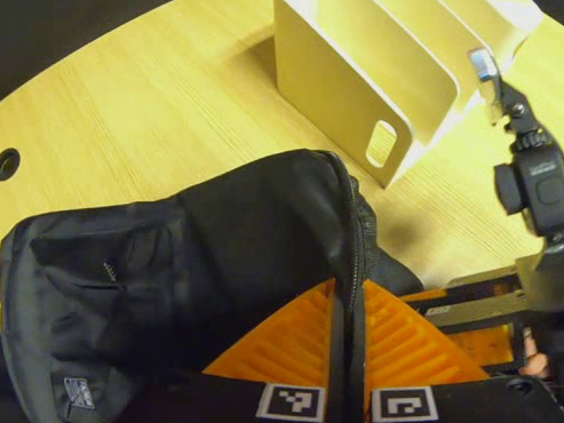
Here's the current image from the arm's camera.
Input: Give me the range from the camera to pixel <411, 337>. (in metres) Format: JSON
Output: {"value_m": 0.105}
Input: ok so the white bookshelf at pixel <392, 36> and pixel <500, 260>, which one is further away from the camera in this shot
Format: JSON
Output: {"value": "pixel <500, 260>"}
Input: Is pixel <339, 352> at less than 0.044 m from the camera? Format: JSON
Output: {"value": false}
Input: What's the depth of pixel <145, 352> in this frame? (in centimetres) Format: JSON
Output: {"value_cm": 29.5}
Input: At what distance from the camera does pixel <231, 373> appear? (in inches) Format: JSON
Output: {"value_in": 3.7}
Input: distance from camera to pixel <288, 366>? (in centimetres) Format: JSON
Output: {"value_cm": 9.7}
